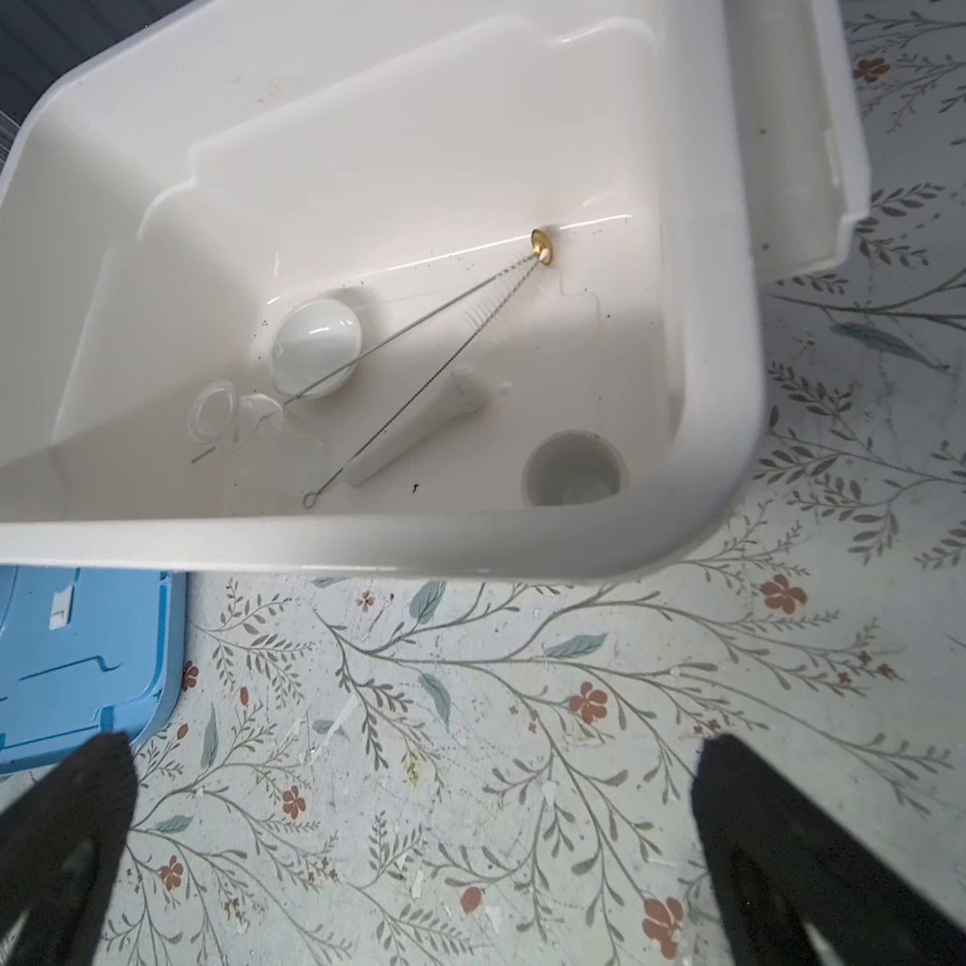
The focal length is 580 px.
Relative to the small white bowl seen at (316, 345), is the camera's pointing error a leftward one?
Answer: No.
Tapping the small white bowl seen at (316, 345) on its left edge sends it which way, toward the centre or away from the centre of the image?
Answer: Toward the centre.
